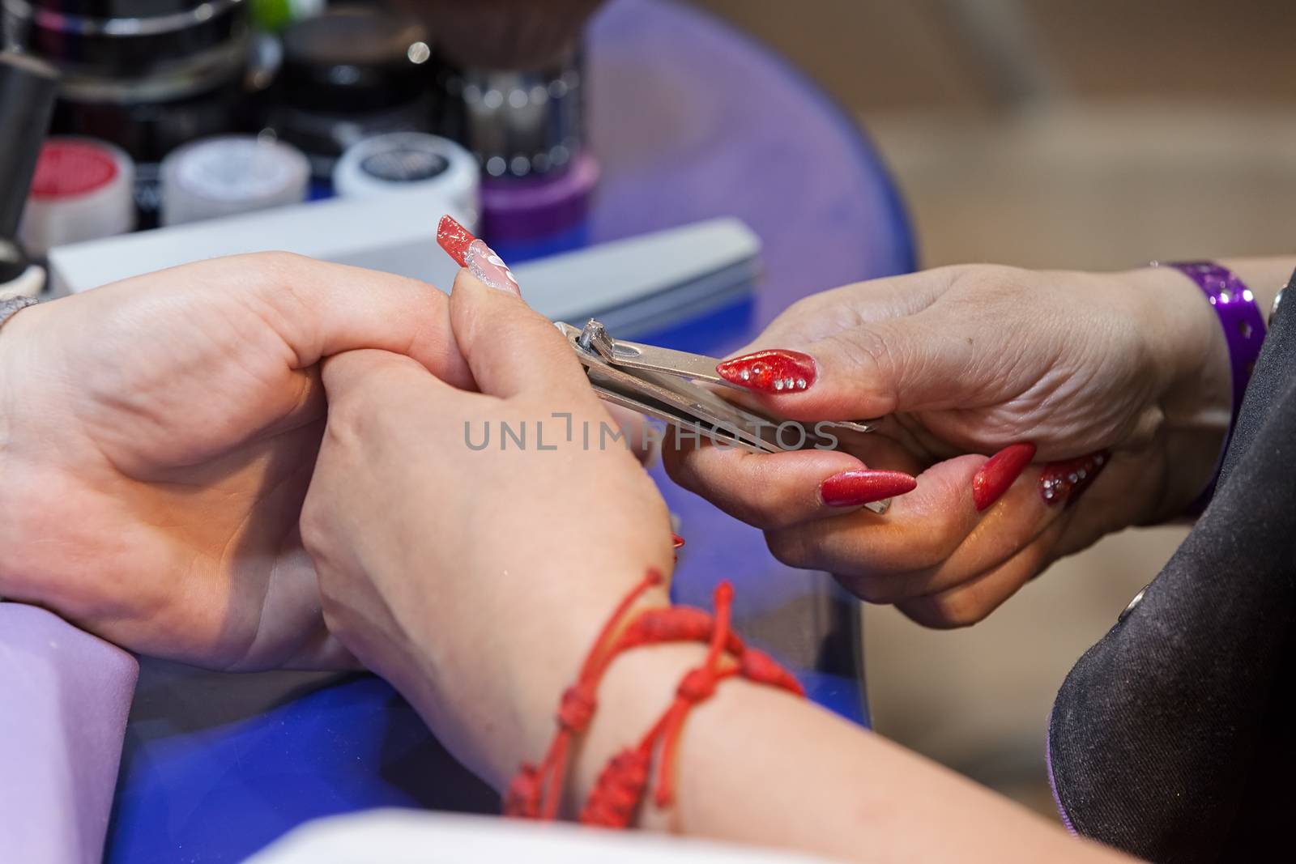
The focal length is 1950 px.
the stainless steel manicure tool at (692, 394) depth estimate: 453 millimetres
the red braided bracelet at (665, 731) depth value: 368 millimetres
far object pixel (561, 686) vs pixel (83, 615): pixel (83, 615)
pixel (341, 535) distance from viewpoint: 407 millimetres
